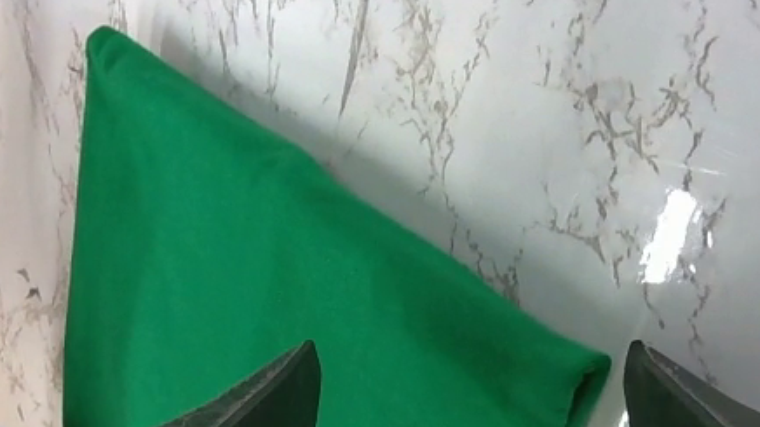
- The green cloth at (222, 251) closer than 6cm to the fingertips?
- no
